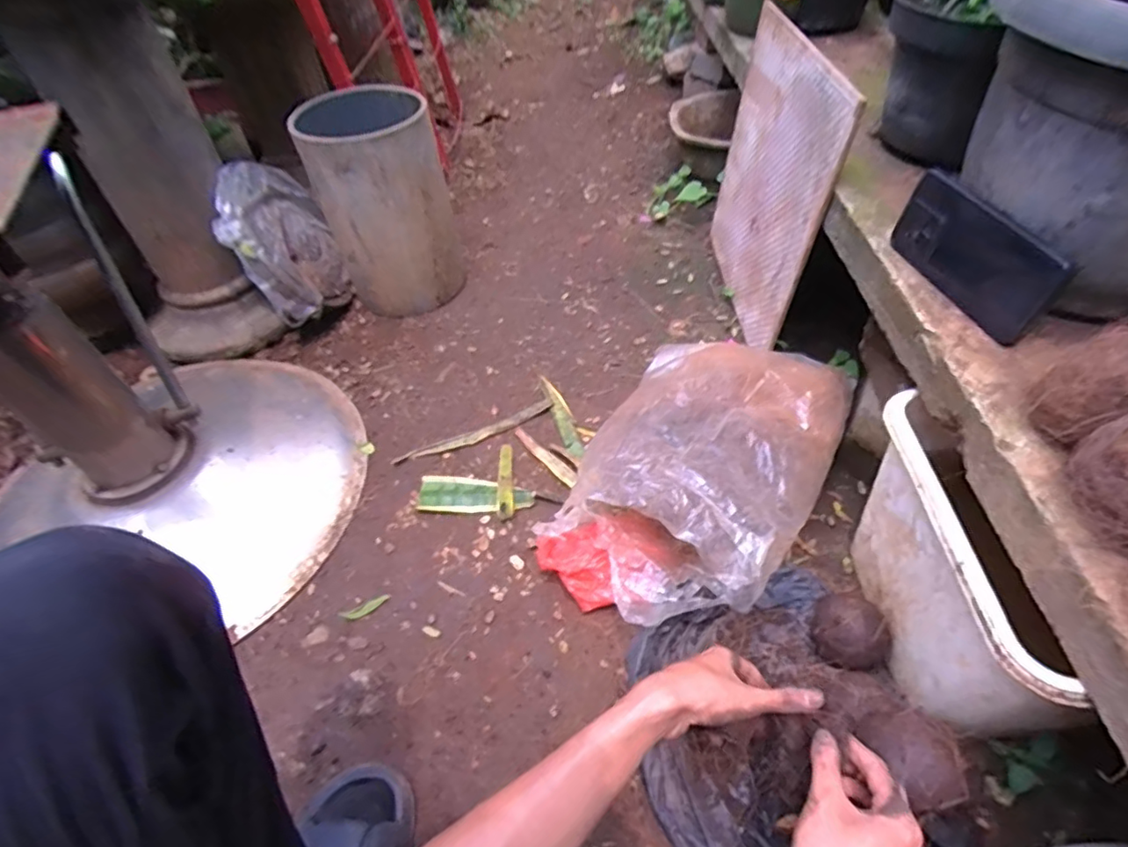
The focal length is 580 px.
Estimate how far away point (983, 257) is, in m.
0.511
